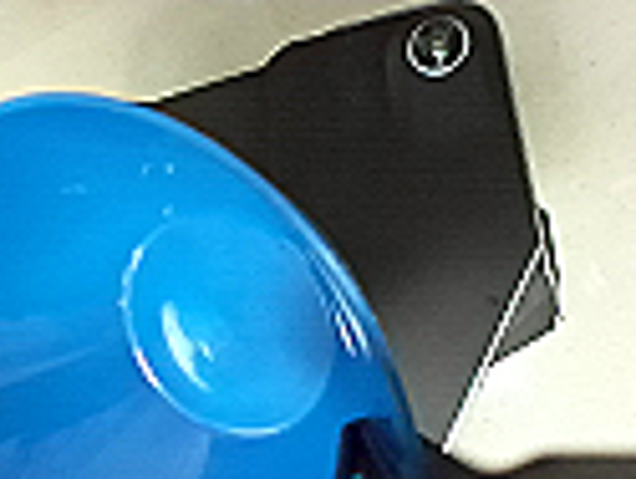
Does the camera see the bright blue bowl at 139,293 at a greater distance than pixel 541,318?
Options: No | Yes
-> No
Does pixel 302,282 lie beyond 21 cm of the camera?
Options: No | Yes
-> No
